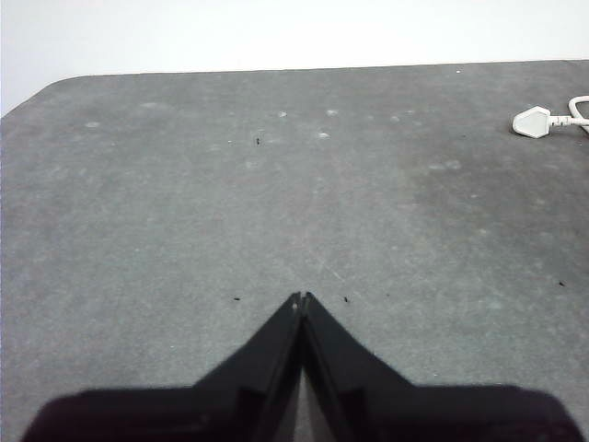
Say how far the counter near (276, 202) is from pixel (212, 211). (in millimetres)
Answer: About 56 mm
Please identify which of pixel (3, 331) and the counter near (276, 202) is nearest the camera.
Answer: Pixel (3, 331)
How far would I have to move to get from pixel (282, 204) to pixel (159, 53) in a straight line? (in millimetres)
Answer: About 450 mm
